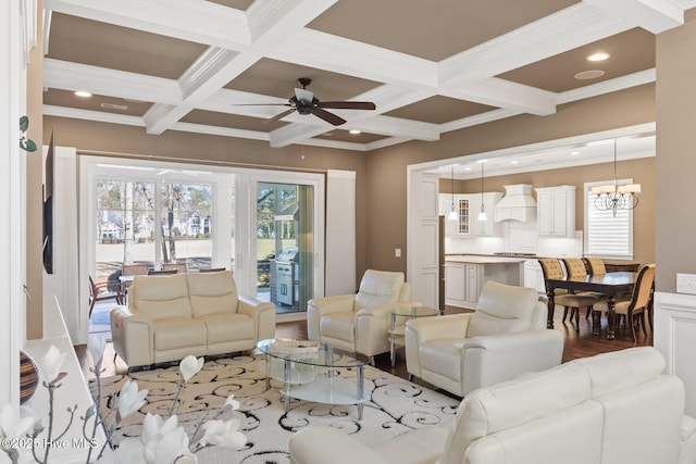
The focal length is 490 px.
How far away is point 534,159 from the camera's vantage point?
9531 millimetres

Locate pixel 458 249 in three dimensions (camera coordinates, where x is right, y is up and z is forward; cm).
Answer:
(261, -41, 1159)

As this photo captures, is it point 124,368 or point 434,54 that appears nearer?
point 434,54

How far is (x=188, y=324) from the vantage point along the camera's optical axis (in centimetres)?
495

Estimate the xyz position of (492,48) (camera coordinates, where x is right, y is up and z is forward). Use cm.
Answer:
(111, 142, 379)

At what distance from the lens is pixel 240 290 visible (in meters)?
7.11

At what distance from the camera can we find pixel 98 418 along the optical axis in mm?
831

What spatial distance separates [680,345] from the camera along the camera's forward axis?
2930 millimetres

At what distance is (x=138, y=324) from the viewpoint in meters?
4.63

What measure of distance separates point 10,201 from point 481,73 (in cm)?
374

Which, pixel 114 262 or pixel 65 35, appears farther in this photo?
pixel 114 262

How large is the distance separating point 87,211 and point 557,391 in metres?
5.70

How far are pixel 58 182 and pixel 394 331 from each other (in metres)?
4.19

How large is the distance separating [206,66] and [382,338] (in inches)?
120

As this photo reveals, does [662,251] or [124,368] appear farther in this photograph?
[124,368]

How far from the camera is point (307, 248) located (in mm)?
7641

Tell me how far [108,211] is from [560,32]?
692cm

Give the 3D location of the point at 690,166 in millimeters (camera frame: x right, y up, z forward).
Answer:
(2033, 388, 2912)

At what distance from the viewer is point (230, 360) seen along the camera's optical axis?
518cm

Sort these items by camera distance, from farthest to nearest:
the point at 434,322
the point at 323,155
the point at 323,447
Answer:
the point at 323,155, the point at 434,322, the point at 323,447

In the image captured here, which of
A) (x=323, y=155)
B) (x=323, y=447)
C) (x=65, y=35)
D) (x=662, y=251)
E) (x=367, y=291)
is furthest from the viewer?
(x=323, y=155)

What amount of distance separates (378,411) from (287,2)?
2.90m

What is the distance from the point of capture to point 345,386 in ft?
12.5
